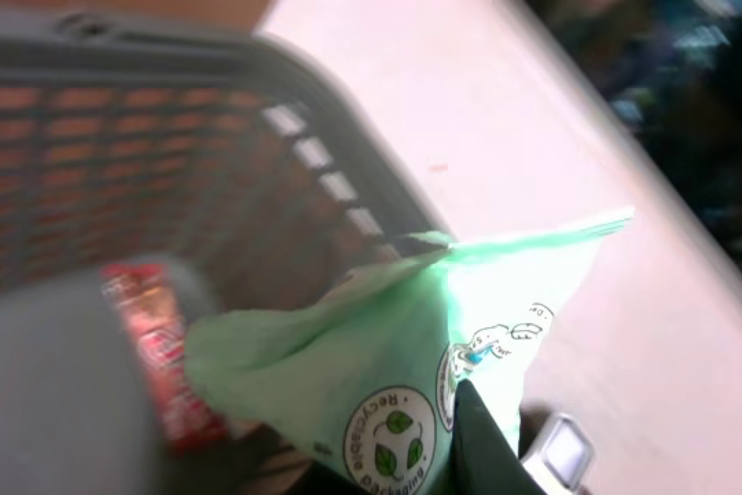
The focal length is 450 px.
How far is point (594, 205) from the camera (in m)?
0.580
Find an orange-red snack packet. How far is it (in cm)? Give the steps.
Location: (139, 293)
Opposite edges: (127, 264), (203, 444)
Span in pixels = √((203 − 127)² + (444 − 264)²) = 195 px
Real span ≈ 17.8 cm
Distance from the camera = focal length × real span / span in pixels = 450 × 17.8 / 195 = 41.1 cm
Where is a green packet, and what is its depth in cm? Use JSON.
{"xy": [351, 393], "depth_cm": 7.0}
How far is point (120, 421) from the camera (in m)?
0.351
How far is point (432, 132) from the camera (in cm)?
63.5
